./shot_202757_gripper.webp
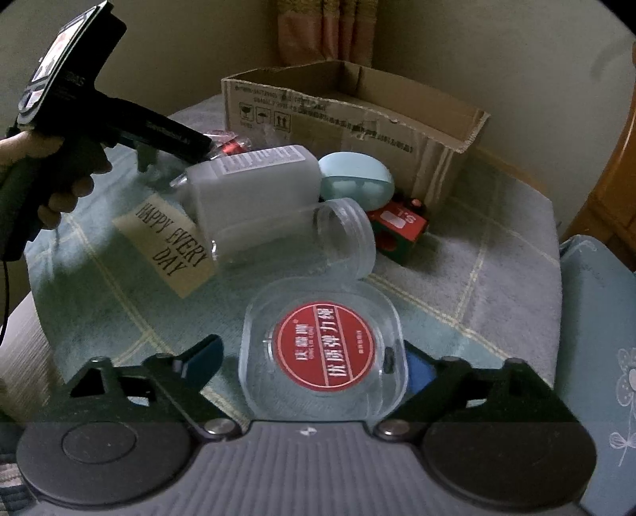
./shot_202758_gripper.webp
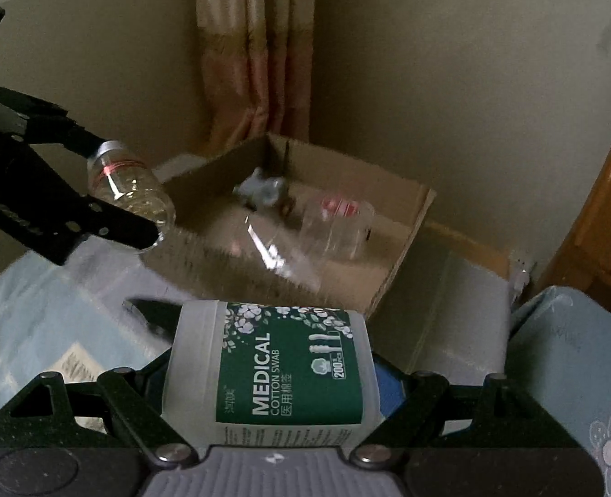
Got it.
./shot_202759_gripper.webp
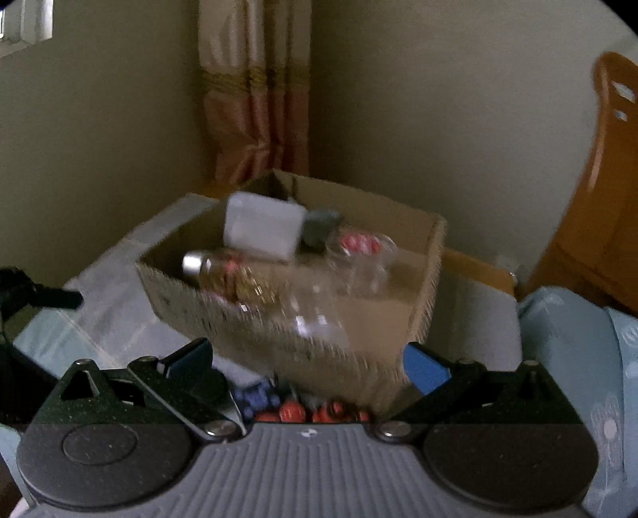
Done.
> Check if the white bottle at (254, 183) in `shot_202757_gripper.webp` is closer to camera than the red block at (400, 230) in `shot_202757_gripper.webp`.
Yes.
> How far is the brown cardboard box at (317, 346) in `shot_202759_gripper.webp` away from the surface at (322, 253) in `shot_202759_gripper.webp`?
18 centimetres.
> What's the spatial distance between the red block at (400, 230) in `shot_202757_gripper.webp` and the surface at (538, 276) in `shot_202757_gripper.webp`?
16 centimetres.
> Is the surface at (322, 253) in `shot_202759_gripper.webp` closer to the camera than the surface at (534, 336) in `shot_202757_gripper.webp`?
No.
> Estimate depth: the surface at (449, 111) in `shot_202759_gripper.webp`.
62 centimetres.
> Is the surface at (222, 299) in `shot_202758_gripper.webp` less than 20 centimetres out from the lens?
No.
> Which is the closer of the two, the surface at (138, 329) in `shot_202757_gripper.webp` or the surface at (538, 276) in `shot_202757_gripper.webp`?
The surface at (138, 329) in `shot_202757_gripper.webp`.
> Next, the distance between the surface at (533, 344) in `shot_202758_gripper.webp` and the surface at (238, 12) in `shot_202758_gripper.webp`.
84 centimetres.
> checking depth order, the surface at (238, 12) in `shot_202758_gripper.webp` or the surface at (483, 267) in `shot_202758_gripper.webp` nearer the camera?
The surface at (483, 267) in `shot_202758_gripper.webp`.
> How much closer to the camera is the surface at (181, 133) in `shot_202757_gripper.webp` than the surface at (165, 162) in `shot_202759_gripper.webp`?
42 centimetres.
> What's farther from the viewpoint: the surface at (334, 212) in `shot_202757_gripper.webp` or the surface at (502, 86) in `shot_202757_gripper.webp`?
The surface at (502, 86) in `shot_202757_gripper.webp`.
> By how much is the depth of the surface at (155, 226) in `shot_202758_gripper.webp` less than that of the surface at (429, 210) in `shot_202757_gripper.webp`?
4 centimetres.
